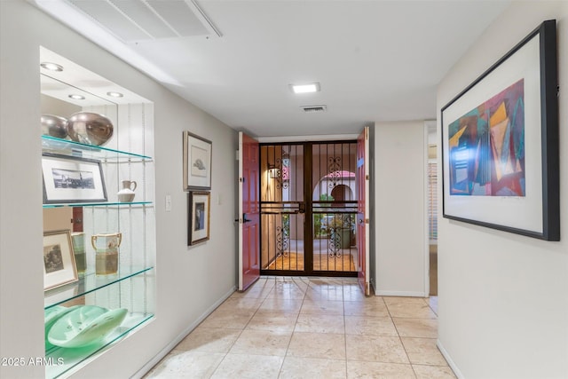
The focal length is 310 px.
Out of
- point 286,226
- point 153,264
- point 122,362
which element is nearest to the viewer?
point 122,362

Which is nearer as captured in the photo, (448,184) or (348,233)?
(448,184)

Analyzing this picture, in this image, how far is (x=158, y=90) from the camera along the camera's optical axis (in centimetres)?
252

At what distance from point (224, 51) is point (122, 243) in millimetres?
1592

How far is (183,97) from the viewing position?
114 inches

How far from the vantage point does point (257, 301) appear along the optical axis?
3.92m

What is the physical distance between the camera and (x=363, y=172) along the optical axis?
163 inches

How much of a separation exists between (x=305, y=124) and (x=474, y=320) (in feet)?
9.43

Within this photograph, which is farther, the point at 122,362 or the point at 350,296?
the point at 350,296

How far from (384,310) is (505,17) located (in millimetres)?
2999

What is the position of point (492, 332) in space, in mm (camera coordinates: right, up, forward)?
(1128, -775, 1705)

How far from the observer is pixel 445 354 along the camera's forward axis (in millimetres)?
2467

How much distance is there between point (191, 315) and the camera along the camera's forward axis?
3064mm

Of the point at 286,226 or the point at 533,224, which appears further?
the point at 286,226

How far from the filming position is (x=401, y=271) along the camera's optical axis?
4.04m

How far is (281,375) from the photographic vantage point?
2.31 meters

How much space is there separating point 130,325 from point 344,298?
2.56 m

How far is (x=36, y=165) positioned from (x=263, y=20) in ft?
4.30

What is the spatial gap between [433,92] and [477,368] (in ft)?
7.09

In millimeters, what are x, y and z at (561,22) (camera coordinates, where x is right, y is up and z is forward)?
(1030, 620, 1168)

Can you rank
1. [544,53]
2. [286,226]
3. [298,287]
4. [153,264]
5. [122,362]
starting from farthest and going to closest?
[286,226] → [298,287] → [153,264] → [122,362] → [544,53]

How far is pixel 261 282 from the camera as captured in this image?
188 inches

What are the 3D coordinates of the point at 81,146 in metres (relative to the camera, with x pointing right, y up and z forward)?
(-1.22, 0.26, 1.89)
